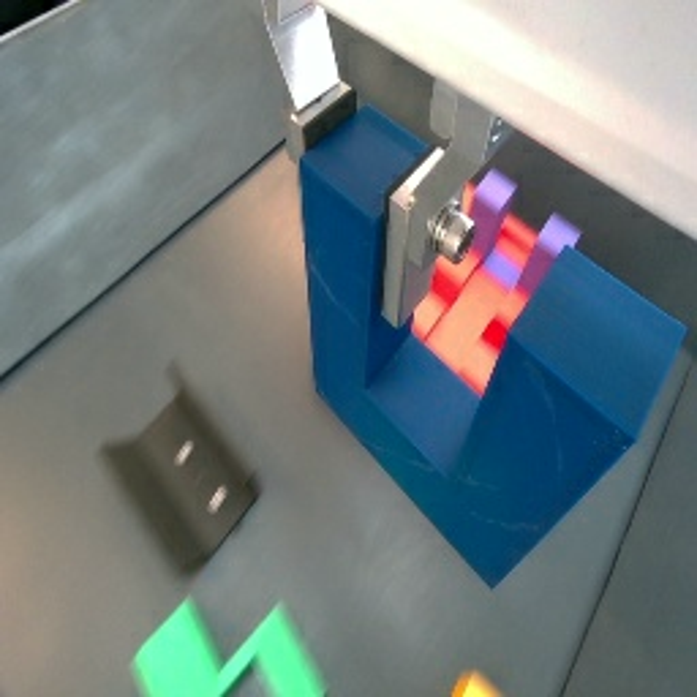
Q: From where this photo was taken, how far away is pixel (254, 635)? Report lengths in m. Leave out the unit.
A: 0.330
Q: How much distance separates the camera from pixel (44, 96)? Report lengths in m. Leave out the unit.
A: 0.457
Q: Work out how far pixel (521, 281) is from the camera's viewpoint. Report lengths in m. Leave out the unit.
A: 0.443
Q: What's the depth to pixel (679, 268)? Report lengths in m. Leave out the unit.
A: 0.452
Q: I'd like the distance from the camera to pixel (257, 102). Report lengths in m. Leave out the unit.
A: 0.583
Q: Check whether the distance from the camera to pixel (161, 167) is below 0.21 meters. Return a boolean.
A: false
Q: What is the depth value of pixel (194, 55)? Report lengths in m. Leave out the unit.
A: 0.537
